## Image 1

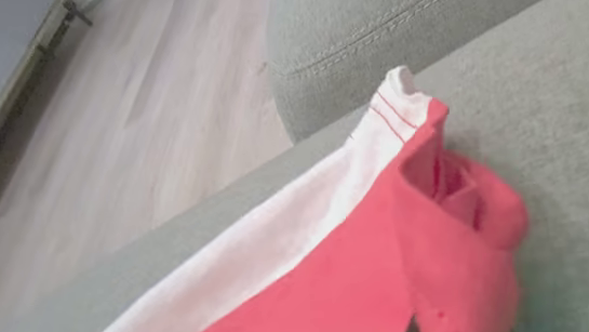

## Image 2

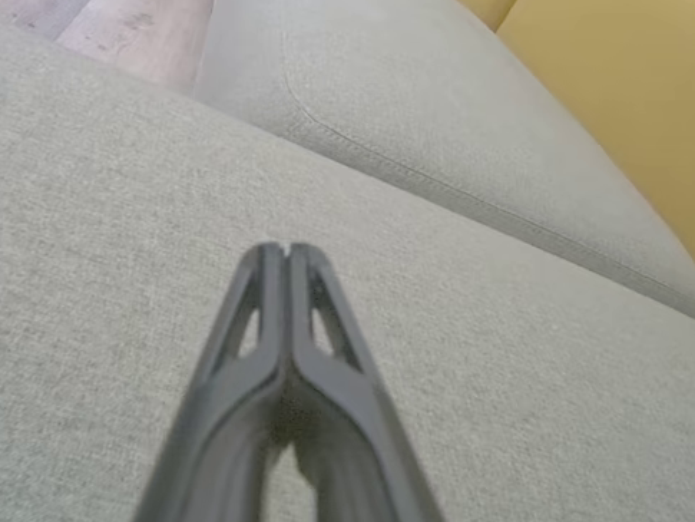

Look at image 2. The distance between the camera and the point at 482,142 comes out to 0.70 metres.
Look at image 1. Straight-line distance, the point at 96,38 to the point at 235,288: 2.71 metres.
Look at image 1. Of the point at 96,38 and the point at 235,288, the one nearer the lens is the point at 235,288.
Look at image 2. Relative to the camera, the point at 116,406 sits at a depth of 0.20 metres.
